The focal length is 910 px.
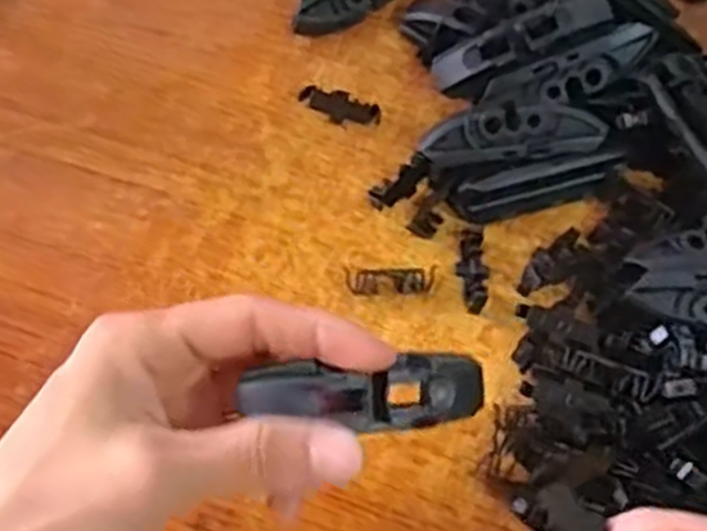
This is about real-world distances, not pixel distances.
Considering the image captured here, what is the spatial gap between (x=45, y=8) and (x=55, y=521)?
0.276 m

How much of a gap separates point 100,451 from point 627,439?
191mm

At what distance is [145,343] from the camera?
0.796 ft

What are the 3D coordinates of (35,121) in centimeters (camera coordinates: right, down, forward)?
(-13.8, -6.3, 38.7)

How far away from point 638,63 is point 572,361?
12.6cm

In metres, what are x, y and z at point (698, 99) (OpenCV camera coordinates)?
(0.136, -0.065, 0.374)

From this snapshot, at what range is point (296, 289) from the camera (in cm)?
36.2

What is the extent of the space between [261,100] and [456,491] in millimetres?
186

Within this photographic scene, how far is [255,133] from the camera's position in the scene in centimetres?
39.3

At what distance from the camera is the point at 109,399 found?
9.17 inches

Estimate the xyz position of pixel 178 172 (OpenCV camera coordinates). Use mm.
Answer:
(-75, -39, 382)

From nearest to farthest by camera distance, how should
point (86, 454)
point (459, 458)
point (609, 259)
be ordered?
point (86, 454) < point (459, 458) < point (609, 259)

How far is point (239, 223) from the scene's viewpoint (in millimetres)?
373

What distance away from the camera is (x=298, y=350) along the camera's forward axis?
9.96 inches

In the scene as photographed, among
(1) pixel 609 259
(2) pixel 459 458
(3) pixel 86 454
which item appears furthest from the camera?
(1) pixel 609 259

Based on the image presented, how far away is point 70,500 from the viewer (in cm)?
21.6

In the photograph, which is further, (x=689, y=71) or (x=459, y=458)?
(x=689, y=71)

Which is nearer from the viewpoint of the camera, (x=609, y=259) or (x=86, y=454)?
(x=86, y=454)

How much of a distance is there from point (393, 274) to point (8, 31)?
0.683 ft

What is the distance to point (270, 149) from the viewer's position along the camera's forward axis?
0.390 meters

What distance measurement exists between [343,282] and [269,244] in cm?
3.4

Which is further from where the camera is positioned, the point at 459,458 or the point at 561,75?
the point at 561,75

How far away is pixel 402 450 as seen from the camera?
0.335m
